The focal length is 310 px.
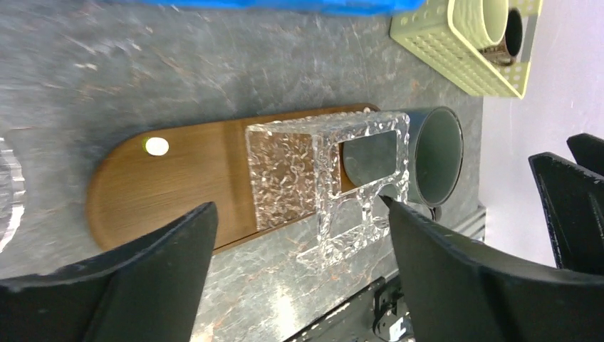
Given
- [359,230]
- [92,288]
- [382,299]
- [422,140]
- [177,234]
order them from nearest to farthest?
1. [92,288]
2. [177,234]
3. [359,230]
4. [422,140]
5. [382,299]

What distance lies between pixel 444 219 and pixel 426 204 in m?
0.328

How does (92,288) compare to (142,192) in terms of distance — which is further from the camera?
(142,192)

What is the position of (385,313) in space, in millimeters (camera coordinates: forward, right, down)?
(443, 114, 205)

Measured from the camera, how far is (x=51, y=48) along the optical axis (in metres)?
0.181

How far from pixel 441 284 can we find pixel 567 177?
6.21 inches

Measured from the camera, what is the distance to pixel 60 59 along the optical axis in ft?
0.605

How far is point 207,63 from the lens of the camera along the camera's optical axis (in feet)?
0.796

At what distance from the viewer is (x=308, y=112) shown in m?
0.291

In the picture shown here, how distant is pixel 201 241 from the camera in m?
0.125

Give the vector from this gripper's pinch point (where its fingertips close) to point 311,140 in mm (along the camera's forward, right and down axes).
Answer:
(40, 5, -38)

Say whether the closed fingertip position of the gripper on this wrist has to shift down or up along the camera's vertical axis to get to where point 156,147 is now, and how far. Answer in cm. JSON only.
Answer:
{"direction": "up", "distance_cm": 3.4}

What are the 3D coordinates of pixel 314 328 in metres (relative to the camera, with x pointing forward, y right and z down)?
(0.364, 0.009, 0.185)

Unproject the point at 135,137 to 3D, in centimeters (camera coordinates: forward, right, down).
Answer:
(19.3, -10.8, -2.2)

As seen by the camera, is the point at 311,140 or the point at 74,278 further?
the point at 311,140

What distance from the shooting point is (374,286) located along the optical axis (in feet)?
1.431

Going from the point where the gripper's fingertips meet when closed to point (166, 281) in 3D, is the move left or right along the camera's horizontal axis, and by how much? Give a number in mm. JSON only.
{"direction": "left", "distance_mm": 41}

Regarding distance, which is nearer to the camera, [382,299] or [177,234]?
[177,234]

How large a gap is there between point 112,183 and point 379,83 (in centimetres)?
31.4

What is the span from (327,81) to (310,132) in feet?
0.518

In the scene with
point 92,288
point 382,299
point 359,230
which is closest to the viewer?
point 92,288

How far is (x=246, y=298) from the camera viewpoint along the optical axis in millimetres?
297

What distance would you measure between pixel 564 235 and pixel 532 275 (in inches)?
6.92

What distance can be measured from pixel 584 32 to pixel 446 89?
0.837ft

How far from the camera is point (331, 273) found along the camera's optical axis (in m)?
0.374

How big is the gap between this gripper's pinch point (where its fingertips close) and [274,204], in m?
0.121

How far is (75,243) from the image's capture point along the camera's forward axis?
201 millimetres
